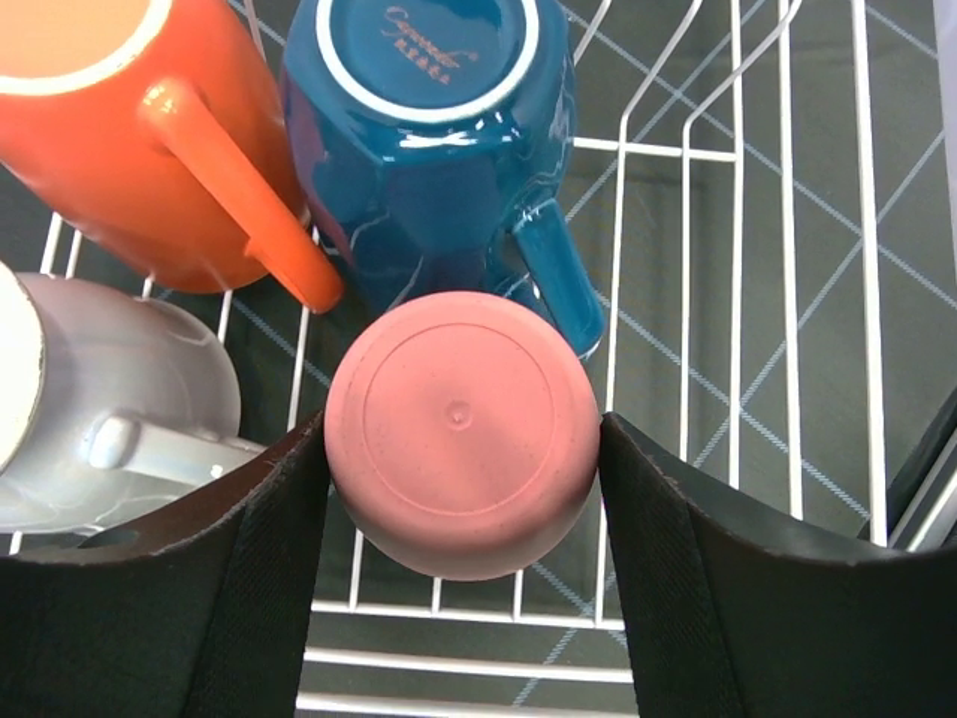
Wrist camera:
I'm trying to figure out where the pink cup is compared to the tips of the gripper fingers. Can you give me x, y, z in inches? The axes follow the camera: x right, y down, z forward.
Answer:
(0.0, -0.3, -1.0)
